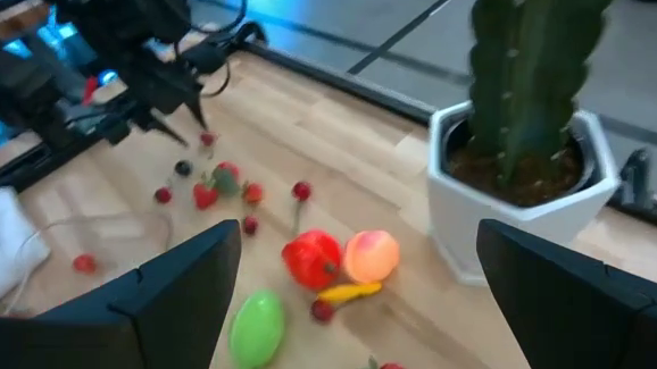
- gripper proximity winner the strawberry near <204, 192> vs the white pot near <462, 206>: The white pot.
